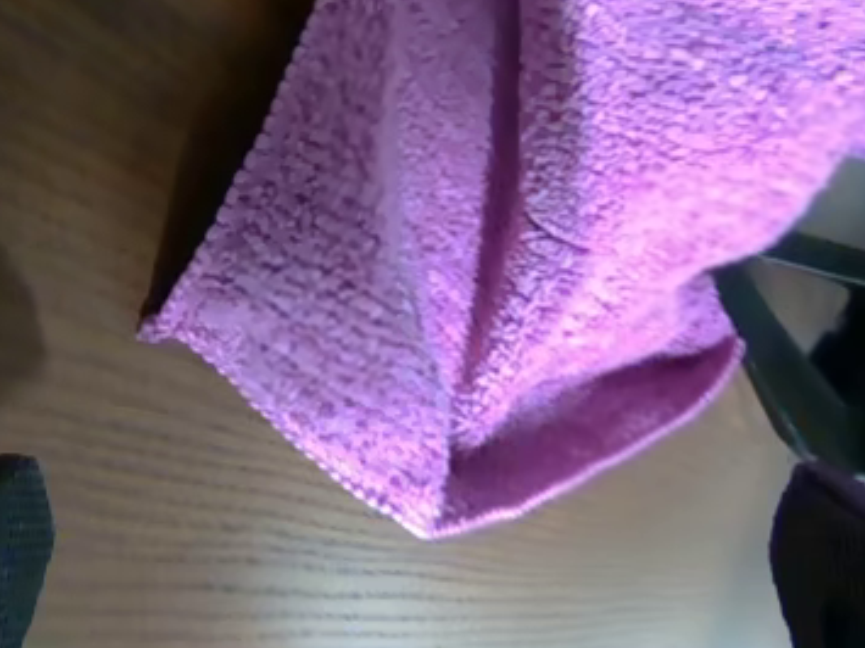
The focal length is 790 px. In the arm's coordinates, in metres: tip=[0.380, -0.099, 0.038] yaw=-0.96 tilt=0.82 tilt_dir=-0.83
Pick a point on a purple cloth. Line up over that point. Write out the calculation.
Purple cloth: at (622, 30)
Spot straight below the gripper: (192, 365)
Gap right in the picture ~ 0.088 m
Gap up in the picture ~ 0.045 m
Picture right, in the arm's axes = (cos(yaw), sin(yaw)) = (cos(-0.96), sin(-0.96)) = (0.574, -0.819)
Picture up, in the arm's axes = (-sin(yaw), cos(yaw)) = (0.819, 0.574)
Move = gap right * picture right + gap up * picture up = 0.088 * (0.574, -0.819) + 0.045 * (0.819, 0.574) = (0.087, -0.046) m
New position = tip + move = (0.380, -0.099) + (0.087, -0.046) = (0.467, -0.145) m
Distance to move = sqrt(0.087**2 + (-0.046)**2) = 0.098 m
Lined up already (within 0.02 m)? 0.098 >= 0.02, so no
